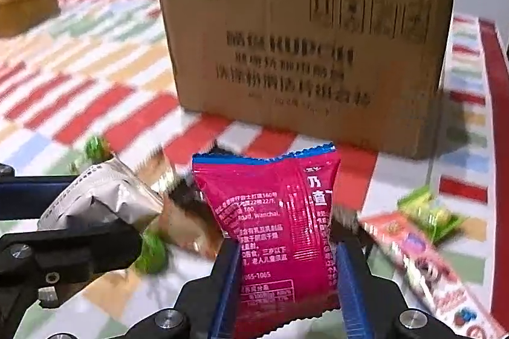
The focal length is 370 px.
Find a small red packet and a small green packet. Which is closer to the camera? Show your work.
Small red packet: at (272, 205), depth ~ 12.0 cm
Small green packet: at (423, 208), depth ~ 24.3 cm
Comparison: 12.0 < 24.3
Closer: small red packet
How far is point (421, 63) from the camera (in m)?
0.239
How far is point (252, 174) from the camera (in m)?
0.131
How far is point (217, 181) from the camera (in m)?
0.129
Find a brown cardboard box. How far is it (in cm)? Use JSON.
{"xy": [306, 33], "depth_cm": 25.9}
